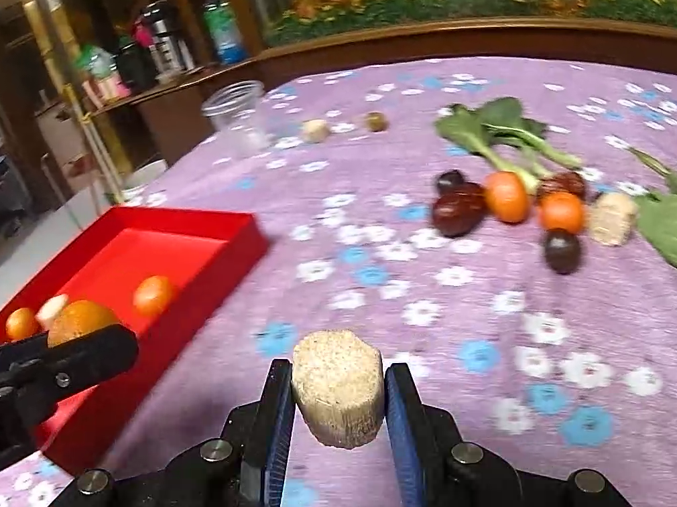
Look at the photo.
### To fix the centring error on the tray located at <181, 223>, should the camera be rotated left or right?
left

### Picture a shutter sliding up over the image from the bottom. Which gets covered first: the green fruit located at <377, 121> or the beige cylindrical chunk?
the beige cylindrical chunk

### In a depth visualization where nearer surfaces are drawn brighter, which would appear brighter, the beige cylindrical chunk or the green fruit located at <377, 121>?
the beige cylindrical chunk

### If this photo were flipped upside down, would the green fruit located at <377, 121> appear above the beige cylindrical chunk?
no

